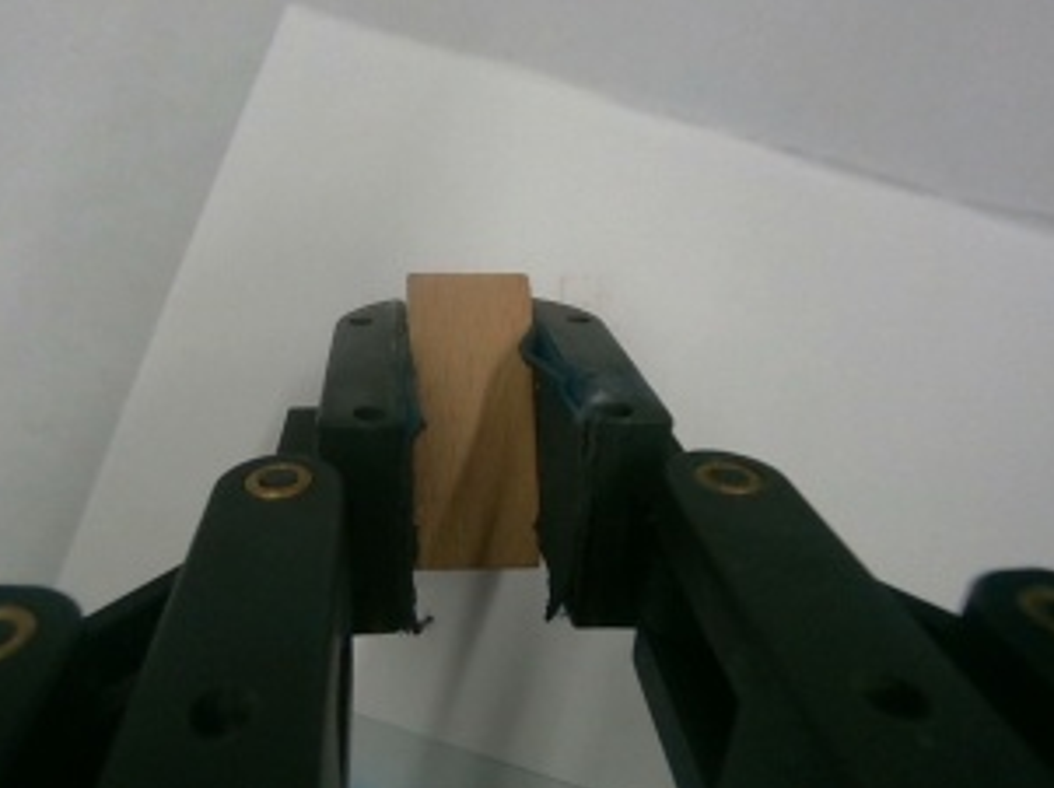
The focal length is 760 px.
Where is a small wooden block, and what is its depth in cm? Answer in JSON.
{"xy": [467, 306], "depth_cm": 10.3}
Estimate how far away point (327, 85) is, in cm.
12.9
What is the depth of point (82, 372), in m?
0.120
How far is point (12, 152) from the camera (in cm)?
12.7
